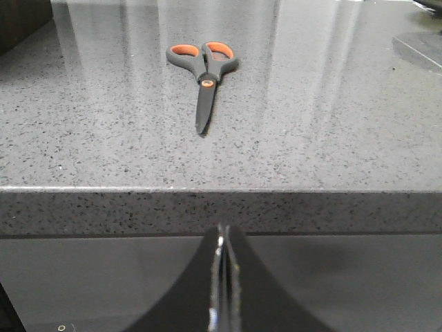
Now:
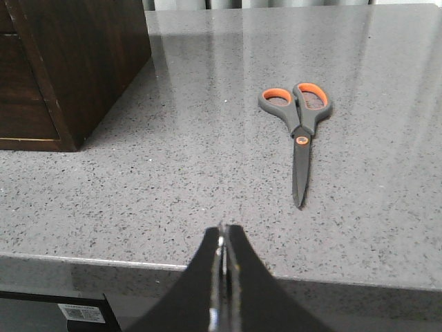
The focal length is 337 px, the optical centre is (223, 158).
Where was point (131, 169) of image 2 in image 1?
[16, 107]
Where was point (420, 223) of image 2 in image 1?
[312, 144]
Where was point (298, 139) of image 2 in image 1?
[204, 82]
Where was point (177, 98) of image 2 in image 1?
[78, 52]
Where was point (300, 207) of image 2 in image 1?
[202, 136]
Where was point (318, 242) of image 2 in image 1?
[218, 161]
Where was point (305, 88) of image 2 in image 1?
[214, 47]
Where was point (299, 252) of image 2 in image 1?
[198, 169]
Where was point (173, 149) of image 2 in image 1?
[68, 92]
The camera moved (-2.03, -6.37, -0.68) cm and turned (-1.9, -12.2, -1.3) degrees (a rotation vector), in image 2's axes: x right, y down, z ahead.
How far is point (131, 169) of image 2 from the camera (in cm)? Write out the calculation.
Same point in image 1: (16, 107)
Lens distortion: small
With the camera's turn undone = (16, 107) rotated by (1.9, 12.2, 1.3) degrees = (105, 97)
Disparity in y = 97 - 169 = -72 px
Pixels from centre = 97 - 158 = -61 px
Depth = (focal length * move down - pixels from centre * move ahead) / disparity = (337 * (-6.37) - (-61) * (-0.68)) / (-72) = (-2146.69 - 41.48) / (-72) = -2188.17 / (-72) = 30.4 cm
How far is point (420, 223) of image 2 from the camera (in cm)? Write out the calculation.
Same point in image 1: (312, 144)
Lens distortion: small
With the camera's turn undone = (312, 144) rotated by (1.9, 12.2, 1.3) degrees = (395, 134)
Disparity in y = 134 - 223 = -89 px
Pixels from centre = 134 - 158 = -24 px
Depth = (focal length * move down - pixels from centre * move ahead) / disparity = (337 * (-6.37) - (-24) * (-0.68)) / (-89) = (-2146.69 - 16.32) / (-89) = -2163.01 / (-89) = 24.3 cm
